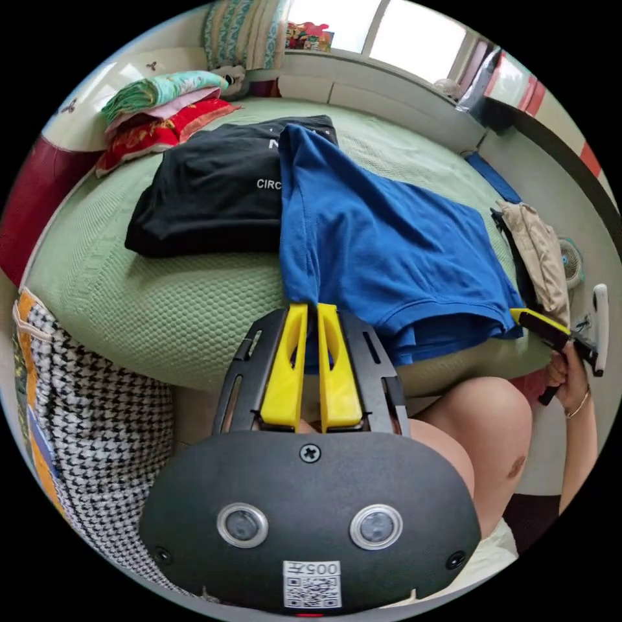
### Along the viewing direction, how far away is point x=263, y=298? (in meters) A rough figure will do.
Approximately 0.19 metres.

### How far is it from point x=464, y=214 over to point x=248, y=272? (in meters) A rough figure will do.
Approximately 0.46 metres.

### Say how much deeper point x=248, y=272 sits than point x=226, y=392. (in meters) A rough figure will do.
Approximately 0.12 metres.

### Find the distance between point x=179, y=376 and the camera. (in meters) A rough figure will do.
Approximately 0.18 metres.

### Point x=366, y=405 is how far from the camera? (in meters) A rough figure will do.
Approximately 0.07 metres.

